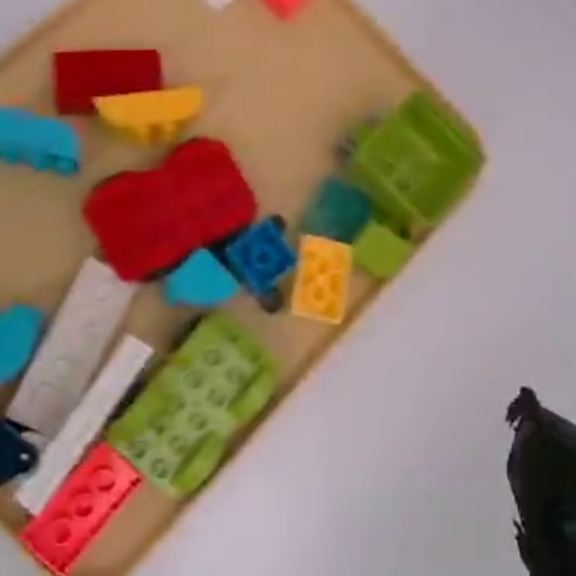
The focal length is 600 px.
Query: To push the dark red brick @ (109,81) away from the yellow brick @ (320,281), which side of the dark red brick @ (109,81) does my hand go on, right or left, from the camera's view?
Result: Right
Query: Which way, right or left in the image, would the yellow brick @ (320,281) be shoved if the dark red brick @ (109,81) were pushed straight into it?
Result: Right
